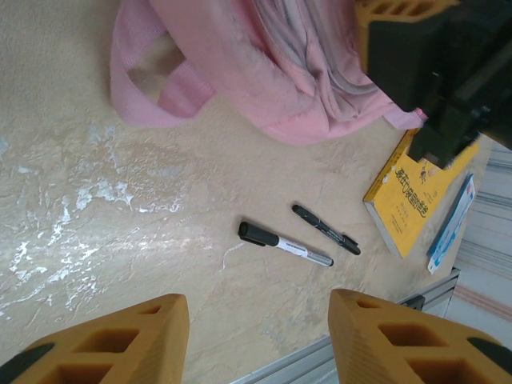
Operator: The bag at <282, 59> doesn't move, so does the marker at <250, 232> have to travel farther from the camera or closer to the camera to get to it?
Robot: Closer
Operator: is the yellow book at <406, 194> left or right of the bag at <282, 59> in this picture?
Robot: Right
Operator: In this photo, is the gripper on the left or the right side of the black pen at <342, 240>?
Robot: Left
